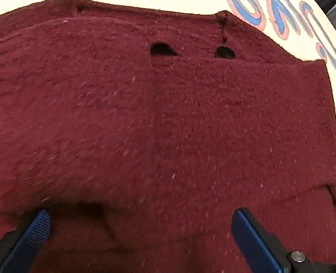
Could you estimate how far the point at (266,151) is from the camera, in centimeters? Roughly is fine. It's about 18cm away.
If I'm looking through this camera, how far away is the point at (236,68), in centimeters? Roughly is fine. Maybe 19cm.
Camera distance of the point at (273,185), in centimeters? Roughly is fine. That's 18cm.
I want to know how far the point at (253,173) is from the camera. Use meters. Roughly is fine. Maybe 0.17m.
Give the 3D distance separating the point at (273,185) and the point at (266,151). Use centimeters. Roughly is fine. That's roughly 3cm.
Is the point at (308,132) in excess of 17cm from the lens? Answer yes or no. yes
